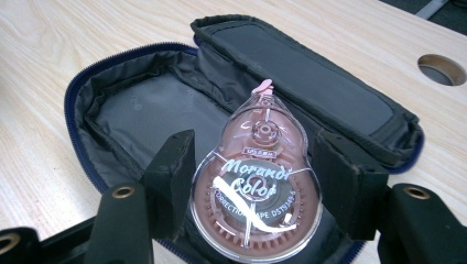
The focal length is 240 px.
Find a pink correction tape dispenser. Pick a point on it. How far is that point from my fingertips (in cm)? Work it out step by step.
Where the fingertips would meet: at (252, 145), depth: about 11.2 cm
Pink correction tape dispenser: at (257, 207), depth: about 8.2 cm
Ahead = object depth - fingertip depth = 8.2 - 11.2 = -3.0 cm
Right of the fingertips: about -0.1 cm
Down from the fingertips: about 1.9 cm
Straight-line distance = sqrt(ahead^2 + right^2 + down^2) = sqrt((-3.0)^2 + (-0.1)^2 + 1.9^2) = 3.6 cm
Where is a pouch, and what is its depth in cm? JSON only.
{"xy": [167, 88], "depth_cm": 23.0}
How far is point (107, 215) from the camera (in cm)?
5.8
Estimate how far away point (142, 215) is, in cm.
5.8
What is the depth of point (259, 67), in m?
0.201
